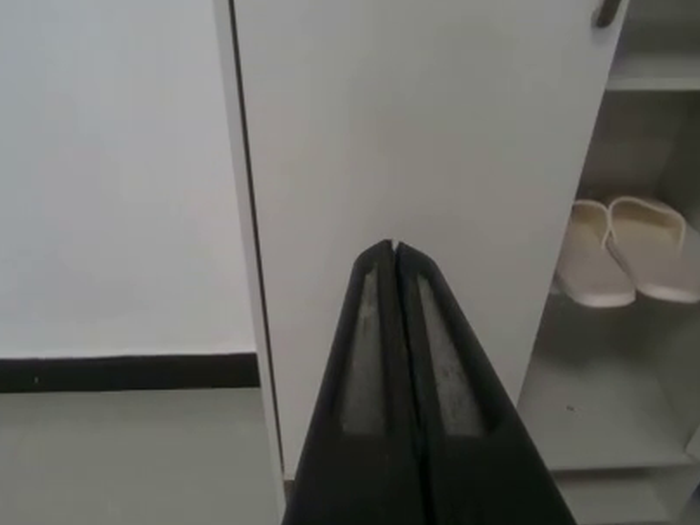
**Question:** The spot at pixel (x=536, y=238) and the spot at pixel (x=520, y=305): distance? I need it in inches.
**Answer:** 2.5 inches

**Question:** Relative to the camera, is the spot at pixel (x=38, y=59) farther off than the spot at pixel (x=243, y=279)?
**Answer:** no

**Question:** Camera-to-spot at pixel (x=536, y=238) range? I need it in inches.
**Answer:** 16.5 inches

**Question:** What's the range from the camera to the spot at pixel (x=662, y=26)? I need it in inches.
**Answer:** 21.8 inches

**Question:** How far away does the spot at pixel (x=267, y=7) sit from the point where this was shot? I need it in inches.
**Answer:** 12.2 inches

